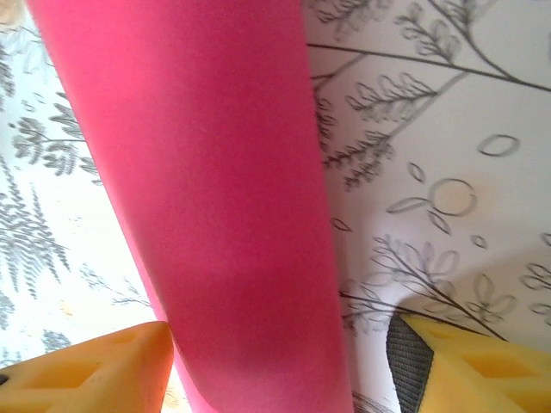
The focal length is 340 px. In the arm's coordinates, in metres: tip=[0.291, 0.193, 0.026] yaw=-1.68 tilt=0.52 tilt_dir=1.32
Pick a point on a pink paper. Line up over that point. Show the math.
Pink paper: at (188, 92)
Where the gripper would land: (282, 334)
Error right in the image ≈ -0.012 m
Error up in the image ≈ 0.064 m
Image right, in the arm's axes = (cos(yaw), sin(yaw)) = (cos(-1.68), sin(-1.68)) = (-0.109, -0.994)
Image up, in the arm's axes = (-sin(yaw), cos(yaw)) = (0.994, -0.109)
Move = error right * image right + error up * image up = -0.012 * (-0.109, -0.994) + 0.064 * (0.994, -0.109) = (0.065, 0.005) m
Goal = tip + move = (0.291, 0.193) + (0.065, 0.005) = (0.356, 0.198) m
Distance to move = sqrt(0.065^2 + 0.005^2) = 0.065 m
Lined up already (within 0.02 m)? 0.065 >= 0.02, so no
